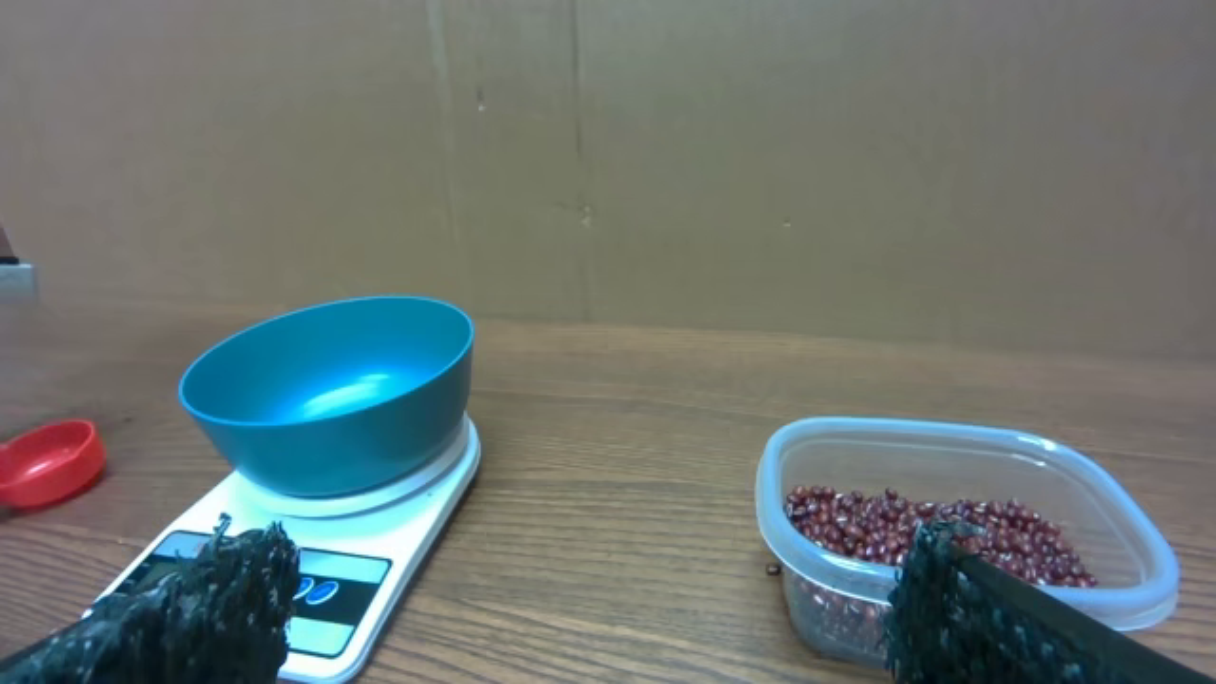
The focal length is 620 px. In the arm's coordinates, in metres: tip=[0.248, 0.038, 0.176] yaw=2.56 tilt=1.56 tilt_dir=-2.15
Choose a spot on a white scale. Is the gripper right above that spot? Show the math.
White scale: at (365, 534)
Where the gripper would land: below the image
Offset right in the image ≈ -0.137 m
Offset up in the image ≈ 0.190 m
Image right, in the arm's axes = (cos(yaw), sin(yaw)) = (cos(2.56), sin(2.56)) = (-0.836, 0.549)
Image up, in the arm's axes = (-sin(yaw), cos(yaw)) = (-0.549, -0.836)
Move = offset right × image right + offset up × image up = -0.137 × (-0.836, 0.549) + 0.190 × (-0.549, -0.836) = (0.010, -0.234) m
New position = tip + move = (0.248, 0.038) + (0.010, -0.234) = (0.258, -0.196) m
Distance to move = √(0.010² + (-0.234)²) = 0.234 m
Lined up (within 0.02 m)? 0.234 ≥ 0.02, so no
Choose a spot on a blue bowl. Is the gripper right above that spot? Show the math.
Blue bowl: at (327, 396)
Where the gripper would land: below the image
Offset right in the image ≈ -0.202 m
Offset up in the image ≈ 0.307 m
Image right, in the arm's axes = (cos(yaw), sin(yaw)) = (cos(2.56), sin(2.56)) = (-0.836, 0.549)
Image up, in the arm's axes = (-sin(yaw), cos(yaw)) = (-0.549, -0.836)
Move = offset right × image right + offset up × image up = -0.202 × (-0.836, 0.549) + 0.307 × (-0.549, -0.836) = (0.000, -0.368) m
New position = tip + move = (0.248, 0.038) + (0.000, -0.368) = (0.248, -0.330) m
Distance to move = √(0.000² + (-0.368)²) = 0.368 m
Lined up (within 0.02 m)? 0.368 ≥ 0.02, so no
